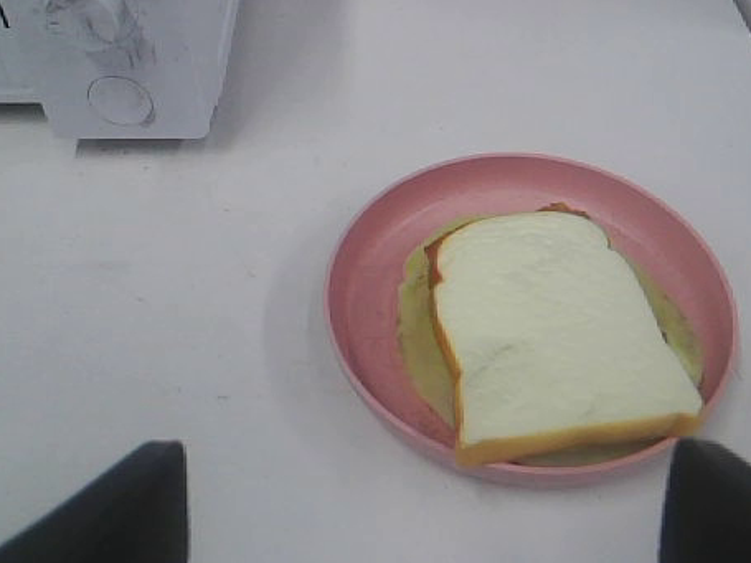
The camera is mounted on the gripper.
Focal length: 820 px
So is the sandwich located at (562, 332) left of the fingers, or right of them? Measured against the claw, the sandwich located at (562, 332) lies right.
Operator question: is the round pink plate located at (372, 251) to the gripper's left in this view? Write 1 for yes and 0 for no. 1
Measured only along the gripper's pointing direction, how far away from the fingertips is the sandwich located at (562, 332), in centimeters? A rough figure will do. Ignoring sideways offset, the sandwich located at (562, 332) is ahead of the fingertips along the tool axis by 24 centimeters.
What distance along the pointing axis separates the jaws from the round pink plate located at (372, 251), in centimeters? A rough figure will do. The approach depth from the fingertips to the round pink plate located at (372, 251) is about 34 centimeters.
